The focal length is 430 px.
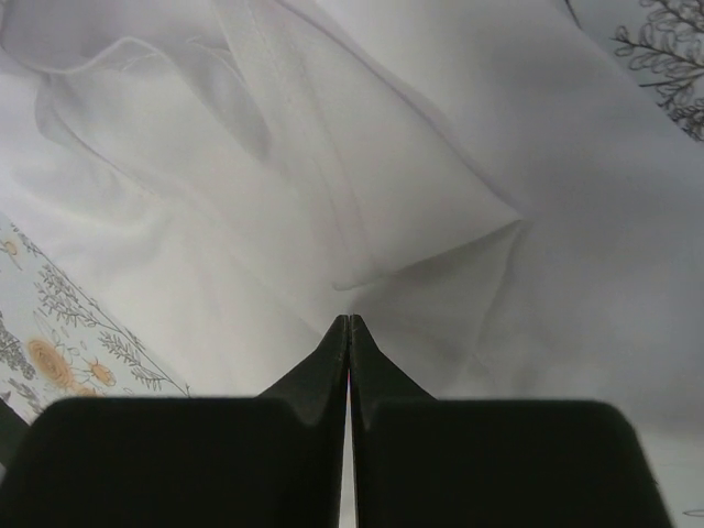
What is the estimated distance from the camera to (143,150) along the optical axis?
16.5 cm

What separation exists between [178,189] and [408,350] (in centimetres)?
10.9

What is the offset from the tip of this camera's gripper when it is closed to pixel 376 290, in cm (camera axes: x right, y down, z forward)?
(1.0, -1.1, 0.7)

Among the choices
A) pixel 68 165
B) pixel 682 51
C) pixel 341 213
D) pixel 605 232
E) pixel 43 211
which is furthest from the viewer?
pixel 43 211

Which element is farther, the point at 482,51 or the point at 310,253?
the point at 310,253

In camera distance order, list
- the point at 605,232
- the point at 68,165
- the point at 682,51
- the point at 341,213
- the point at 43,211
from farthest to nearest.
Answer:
the point at 43,211, the point at 68,165, the point at 341,213, the point at 605,232, the point at 682,51

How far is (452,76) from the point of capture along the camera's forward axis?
11.8 centimetres

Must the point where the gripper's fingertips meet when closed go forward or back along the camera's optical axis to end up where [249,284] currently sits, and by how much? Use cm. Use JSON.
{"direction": "forward", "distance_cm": 3.1}

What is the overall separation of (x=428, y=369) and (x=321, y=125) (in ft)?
0.311

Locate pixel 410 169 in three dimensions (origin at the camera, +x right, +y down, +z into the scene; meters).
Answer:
(0.018, -0.030, 0.132)

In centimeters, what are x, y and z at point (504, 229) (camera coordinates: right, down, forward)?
(4.6, -1.2, 13.0)

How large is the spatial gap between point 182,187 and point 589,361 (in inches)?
6.23

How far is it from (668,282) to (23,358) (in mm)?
376

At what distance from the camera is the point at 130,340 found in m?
0.239

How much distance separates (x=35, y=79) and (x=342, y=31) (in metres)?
0.137

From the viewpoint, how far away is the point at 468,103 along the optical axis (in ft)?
0.391

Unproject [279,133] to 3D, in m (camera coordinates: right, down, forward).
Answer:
(-0.024, -0.045, 0.143)

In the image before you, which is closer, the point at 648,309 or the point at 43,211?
the point at 648,309

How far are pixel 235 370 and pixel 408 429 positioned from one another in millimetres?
188

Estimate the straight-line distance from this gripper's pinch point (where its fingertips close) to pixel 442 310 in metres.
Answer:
0.033

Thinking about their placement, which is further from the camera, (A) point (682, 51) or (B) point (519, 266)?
(B) point (519, 266)

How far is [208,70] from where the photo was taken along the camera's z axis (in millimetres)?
145

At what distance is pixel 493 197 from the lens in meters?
0.127

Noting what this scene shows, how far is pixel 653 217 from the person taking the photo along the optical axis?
11.4 cm

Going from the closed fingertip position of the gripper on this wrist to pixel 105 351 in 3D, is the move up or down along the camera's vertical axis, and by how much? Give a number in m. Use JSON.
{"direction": "down", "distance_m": 0.030}

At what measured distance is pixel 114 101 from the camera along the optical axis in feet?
0.534

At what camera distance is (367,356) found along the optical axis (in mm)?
103
